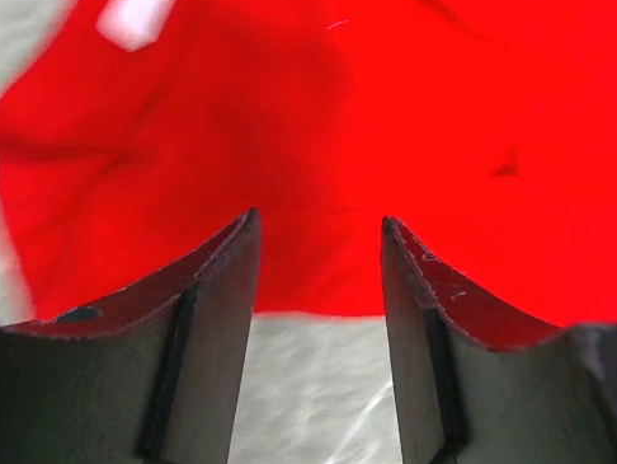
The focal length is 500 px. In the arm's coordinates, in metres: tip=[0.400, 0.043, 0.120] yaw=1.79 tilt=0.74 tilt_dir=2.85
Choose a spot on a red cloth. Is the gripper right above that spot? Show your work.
Red cloth: pixel (413, 42)
Spot straight below the gripper: (247, 159)
Offset right in the picture ≈ 0.086 m
Offset up in the picture ≈ 0.054 m
Picture right, in the arm's axes = (cos(yaw), sin(yaw)) = (cos(1.79), sin(1.79)) = (-0.217, 0.976)
Picture up, in the arm's axes = (-sin(yaw), cos(yaw)) = (-0.976, -0.217)
Move = offset right × picture right + offset up × picture up = 0.086 × (-0.217, 0.976) + 0.054 × (-0.976, -0.217) = (-0.071, 0.072) m
New position = tip + move = (0.400, 0.043) + (-0.071, 0.072) = (0.329, 0.115) m
Length of the move = √((-0.071)² + 0.072²) = 0.101 m
Lined up (within 0.02 m)? 0.101 ≥ 0.02, so no
